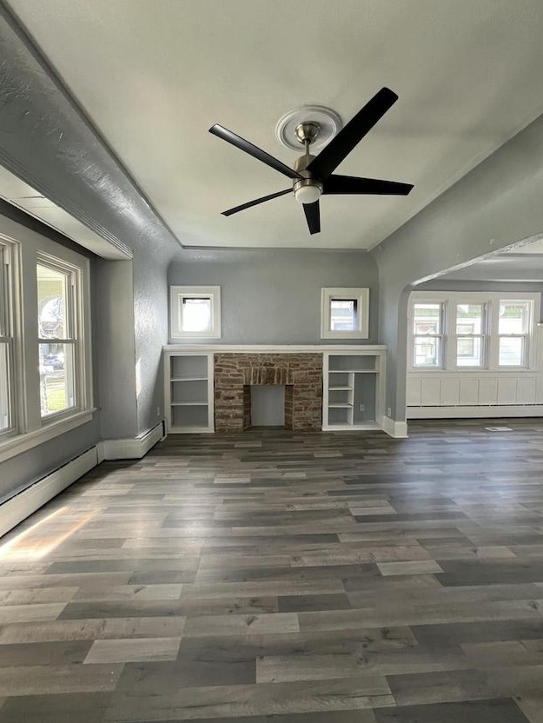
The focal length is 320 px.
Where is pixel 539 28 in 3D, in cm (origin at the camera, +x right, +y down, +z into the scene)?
(122, -152, 145)

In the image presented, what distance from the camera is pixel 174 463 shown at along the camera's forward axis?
3.85 meters

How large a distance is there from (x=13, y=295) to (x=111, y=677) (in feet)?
8.71

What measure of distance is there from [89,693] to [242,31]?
2.95 meters

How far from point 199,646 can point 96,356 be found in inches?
127

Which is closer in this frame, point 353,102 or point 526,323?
point 353,102

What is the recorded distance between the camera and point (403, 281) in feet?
14.9

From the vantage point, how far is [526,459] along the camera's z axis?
3966mm

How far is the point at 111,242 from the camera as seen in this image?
3.23 m

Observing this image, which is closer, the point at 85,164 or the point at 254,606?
the point at 254,606

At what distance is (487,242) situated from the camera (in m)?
2.80

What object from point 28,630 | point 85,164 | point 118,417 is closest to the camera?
point 28,630

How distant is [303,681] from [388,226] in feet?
14.1

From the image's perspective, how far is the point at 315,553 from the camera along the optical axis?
7.21 feet

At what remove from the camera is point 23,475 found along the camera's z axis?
266cm

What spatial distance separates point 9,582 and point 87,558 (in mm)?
403

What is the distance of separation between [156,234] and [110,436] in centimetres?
259

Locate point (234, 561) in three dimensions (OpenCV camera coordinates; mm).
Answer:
(-242, 1299, 2110)

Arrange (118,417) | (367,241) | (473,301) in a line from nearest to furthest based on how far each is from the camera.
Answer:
1. (118,417)
2. (367,241)
3. (473,301)

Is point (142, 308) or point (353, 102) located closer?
point (353, 102)

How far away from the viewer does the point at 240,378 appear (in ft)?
16.9

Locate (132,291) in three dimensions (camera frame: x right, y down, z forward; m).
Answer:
(-1.66, -0.84, 3.87)

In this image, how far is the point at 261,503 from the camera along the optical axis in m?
2.88
